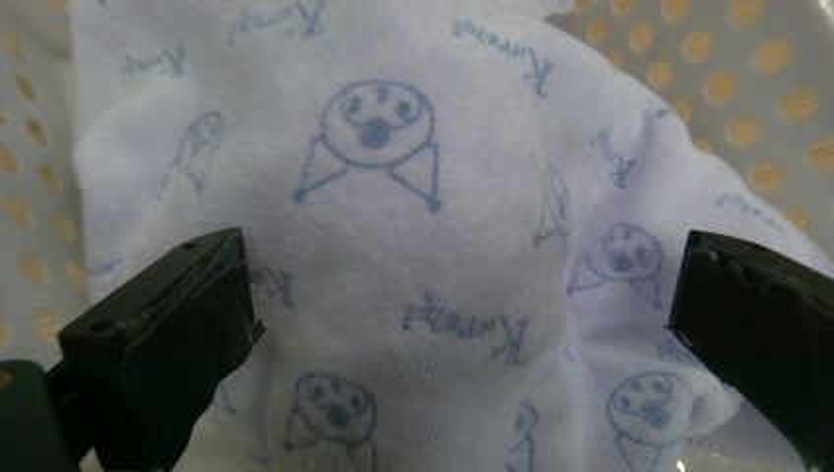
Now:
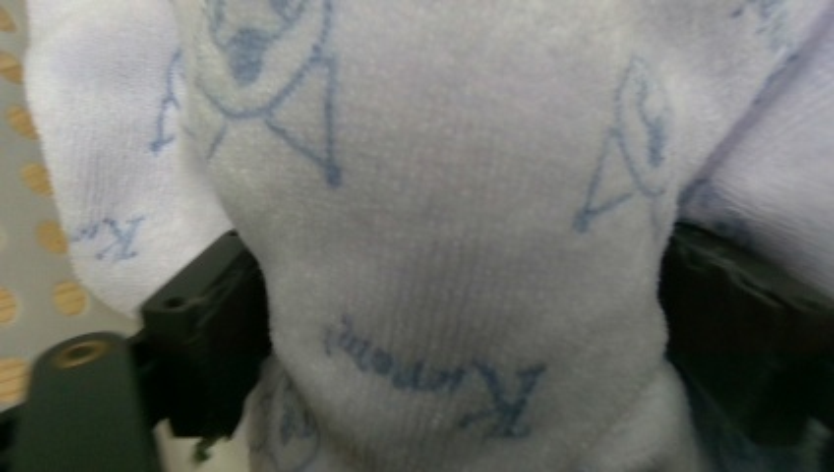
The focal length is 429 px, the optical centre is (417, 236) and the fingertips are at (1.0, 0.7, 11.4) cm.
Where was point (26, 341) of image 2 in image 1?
out of view
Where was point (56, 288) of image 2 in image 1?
[37, 313]
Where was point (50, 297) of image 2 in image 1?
[33, 321]
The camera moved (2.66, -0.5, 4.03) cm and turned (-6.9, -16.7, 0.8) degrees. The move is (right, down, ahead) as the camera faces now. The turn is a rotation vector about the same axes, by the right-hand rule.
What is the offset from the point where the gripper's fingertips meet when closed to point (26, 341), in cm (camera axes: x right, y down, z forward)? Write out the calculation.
Match in image 1: out of view, so can't triangulate
Depth by eye: about 12.7 cm
Right of the camera = (x - centre x) * depth / focal length = (26 - 417) * 12.7 / 429 = -11.6 cm
Down from the camera = (y - centre y) * depth / focal length = (341 - 236) * 12.7 / 429 = 3.1 cm
From the fingertips = (right, down, depth) - fingertips = (-11.6, 3.1, 12.7) - (1.0, 0.7, 11.4) = (-12.6, 2.4, 1.3) cm
Between the fingers? no
